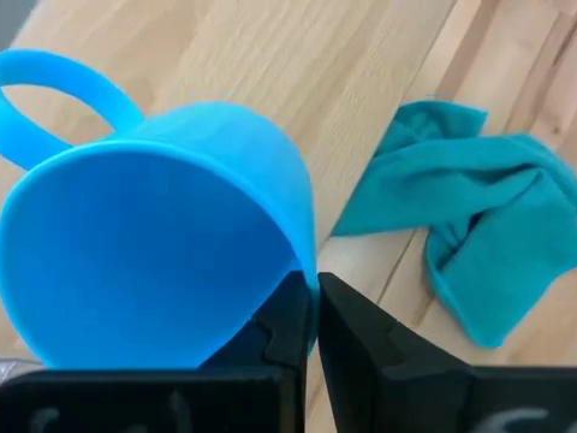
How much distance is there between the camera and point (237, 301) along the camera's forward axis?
0.153m

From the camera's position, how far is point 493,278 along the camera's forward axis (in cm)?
36.2

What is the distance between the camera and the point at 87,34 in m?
0.237

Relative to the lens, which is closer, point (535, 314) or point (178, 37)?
point (178, 37)

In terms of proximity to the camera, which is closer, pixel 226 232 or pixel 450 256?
pixel 226 232

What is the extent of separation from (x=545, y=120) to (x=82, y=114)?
40.9 cm

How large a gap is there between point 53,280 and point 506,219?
0.357 meters

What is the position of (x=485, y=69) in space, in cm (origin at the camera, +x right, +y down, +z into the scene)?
(19.2, -14.4, 38.6)

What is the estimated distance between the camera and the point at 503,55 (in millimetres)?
389

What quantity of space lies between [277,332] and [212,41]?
0.741ft

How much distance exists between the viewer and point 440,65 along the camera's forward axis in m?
0.383

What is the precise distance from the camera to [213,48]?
0.246 m

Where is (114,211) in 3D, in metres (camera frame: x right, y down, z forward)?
(-0.060, -0.002, 0.132)

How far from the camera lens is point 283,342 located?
0.216 ft

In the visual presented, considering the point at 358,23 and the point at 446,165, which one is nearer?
the point at 358,23

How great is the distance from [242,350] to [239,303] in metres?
0.090

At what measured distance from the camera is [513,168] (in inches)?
13.98
